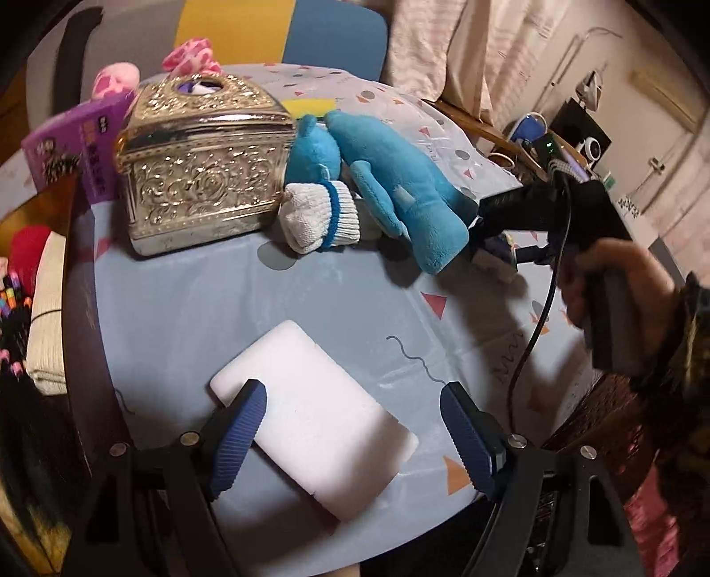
Input: Quick check: how far is point (155, 390) from the white sponge block at (315, 417)?
A: 13.2 cm
B: 9.3 cm
Output: B
Input: How far back from the lens is the white sponge block at (315, 417)?
A: 51.3 cm
B: 12.8 cm
C: 25.6 cm
Output: B
Input: Farther one, point (383, 287) or point (155, 390)?
A: point (155, 390)
B: point (383, 287)
Output: B
Input: i need the depth for point (159, 258)
A: 45.8 cm
B: 16.5 cm
C: 27.4 cm
D: 76.3 cm
Output: B
Input: If you measured straight from point (430, 181) to point (383, 287) with a ruler, what would you get?
A: 10.6 cm
B: 17.9 cm
Output: A
Input: Need depth of point (226, 465) from the camera.
A: 6.9 cm
B: 0.9 cm
C: 1.7 cm
D: 3.5 cm
Output: A
Input: When you look at this picture and think about how far things are from the camera, which would you say is nearer, point (496, 108) or point (430, 181)?
A: point (496, 108)
B: point (430, 181)
Output: B
